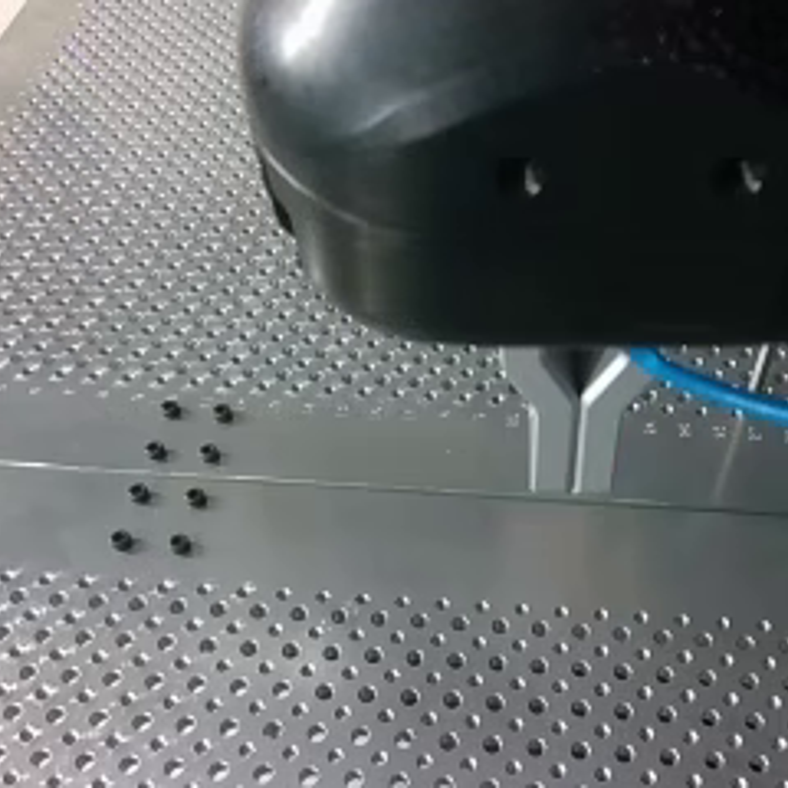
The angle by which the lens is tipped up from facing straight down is 42 degrees.
